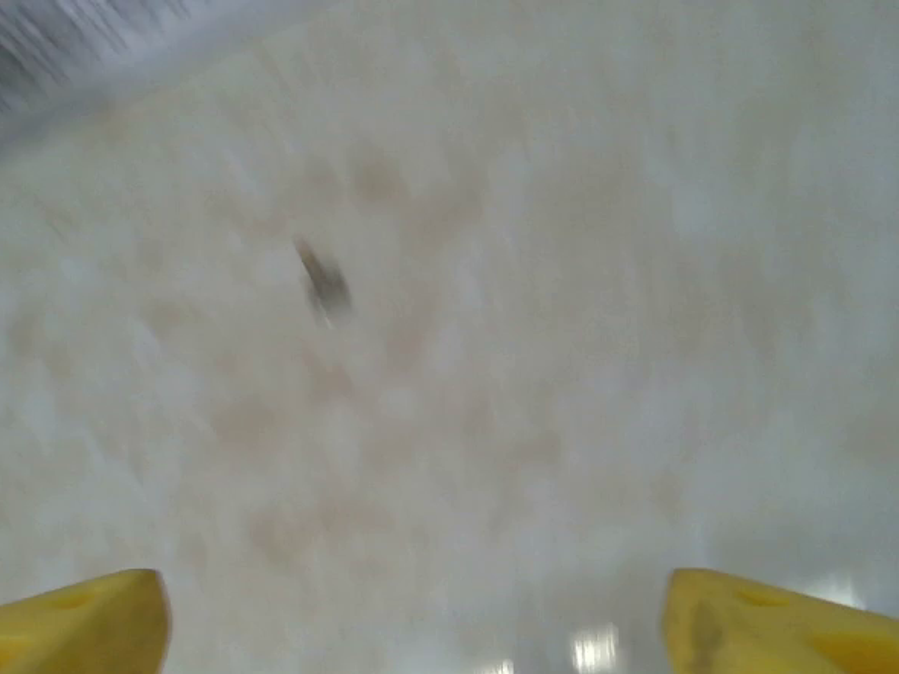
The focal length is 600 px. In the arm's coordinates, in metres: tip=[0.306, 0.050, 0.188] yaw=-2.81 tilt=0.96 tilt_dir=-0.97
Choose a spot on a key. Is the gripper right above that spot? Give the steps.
Key: pixel (325, 279)
Where the gripper would land: (568, 640)
Gap right in the picture: about -0.117 m
Gap up in the picture: about 0.196 m
Picture right, in the arm's axes = (cos(yaw), sin(yaw)) = (cos(-2.81), sin(-2.81)) = (-0.946, -0.326)
Picture up, in the arm's axes = (-sin(yaw), cos(yaw)) = (0.326, -0.946)
Move = gap right * picture right + gap up * picture up = -0.117 * (-0.946, -0.326) + 0.196 * (0.326, -0.946) = (0.175, -0.147) m
Goal = tip + move = (0.306, 0.050) + (0.175, -0.147) = (0.481, -0.097) m
Length of the move = sqrt(0.175^2 + (-0.147)^2) = 0.229 m
Lined up (within 0.02 m)? 0.229 >= 0.02, so no
